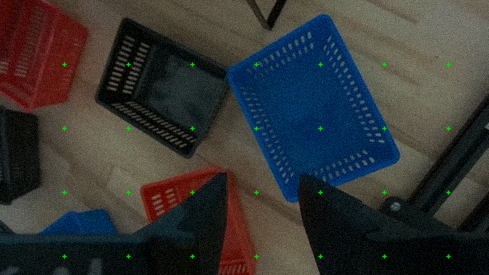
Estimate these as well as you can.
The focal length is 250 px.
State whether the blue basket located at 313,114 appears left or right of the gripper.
right
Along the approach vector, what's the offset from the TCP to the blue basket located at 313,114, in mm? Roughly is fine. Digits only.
194
